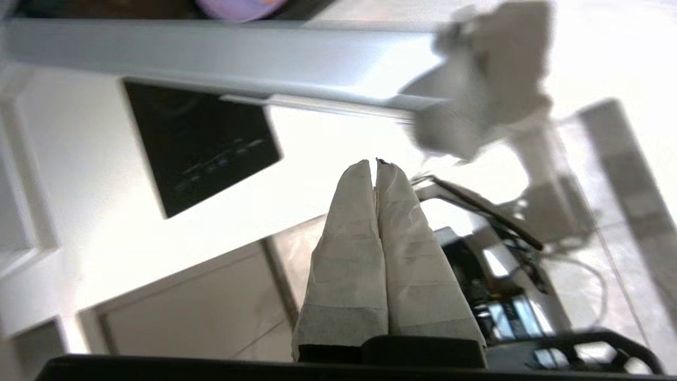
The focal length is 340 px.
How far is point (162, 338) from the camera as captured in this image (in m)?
1.11

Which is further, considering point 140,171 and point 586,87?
point 140,171

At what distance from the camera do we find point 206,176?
58.5 centimetres

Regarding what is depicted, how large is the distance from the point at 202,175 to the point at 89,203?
0.39m

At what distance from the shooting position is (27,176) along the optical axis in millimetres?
883

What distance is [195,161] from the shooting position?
1.935 ft

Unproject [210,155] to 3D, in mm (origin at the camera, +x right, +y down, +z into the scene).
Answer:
(-218, -60, 571)

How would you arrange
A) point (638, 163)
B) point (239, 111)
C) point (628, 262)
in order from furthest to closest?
point (628, 262) → point (239, 111) → point (638, 163)

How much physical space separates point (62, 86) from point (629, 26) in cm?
100.9

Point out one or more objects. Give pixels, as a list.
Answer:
- plate (241, 6)

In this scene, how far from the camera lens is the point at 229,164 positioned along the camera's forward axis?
554 mm

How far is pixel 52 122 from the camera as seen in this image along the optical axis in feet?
2.64

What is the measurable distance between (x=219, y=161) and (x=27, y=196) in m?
0.69

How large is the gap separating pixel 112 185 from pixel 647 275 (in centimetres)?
137.4

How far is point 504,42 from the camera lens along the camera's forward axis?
0.36 metres

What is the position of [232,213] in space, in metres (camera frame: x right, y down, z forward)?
(-0.179, 0.037, 0.571)

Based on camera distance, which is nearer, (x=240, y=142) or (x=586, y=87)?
(x=586, y=87)

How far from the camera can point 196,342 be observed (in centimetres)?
119.3
